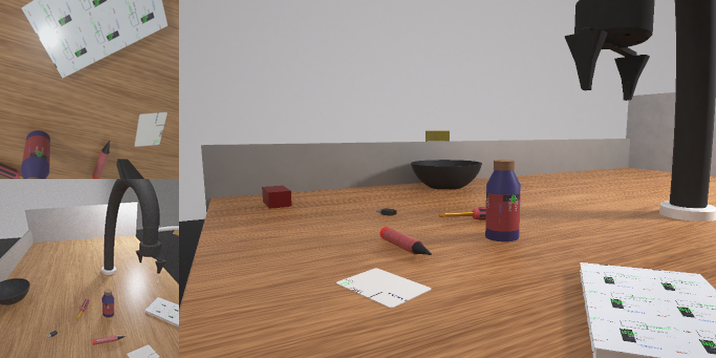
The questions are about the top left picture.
Estimate how much forward motion is left before the fingertips come level with the bottle at pixel [35, 162]. Report lengths in centimeters. No need to be exact. Answer: 11 cm
If the gripper were to line up with the screwdriver at pixel [2, 169], would it shift left or right? Answer: left
Sideways move to line up with the marker at pixel [101, 162], please. Report lengths in centimeters. No need to be exact. Answer: right: 9 cm
